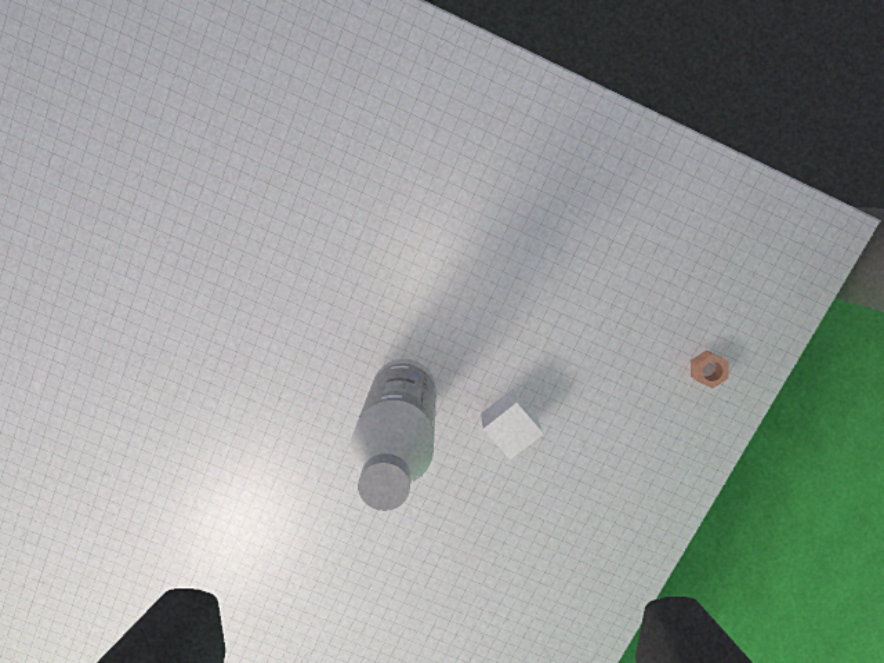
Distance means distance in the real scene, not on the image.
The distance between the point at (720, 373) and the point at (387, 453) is 0.304m.
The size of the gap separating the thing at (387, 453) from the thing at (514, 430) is 0.041m.
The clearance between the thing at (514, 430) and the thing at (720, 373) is 0.134m.
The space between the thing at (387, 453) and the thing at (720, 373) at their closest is 0.216m.
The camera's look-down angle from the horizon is 77 degrees.
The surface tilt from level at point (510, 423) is 0 degrees.
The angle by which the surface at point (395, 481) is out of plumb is 90 degrees.
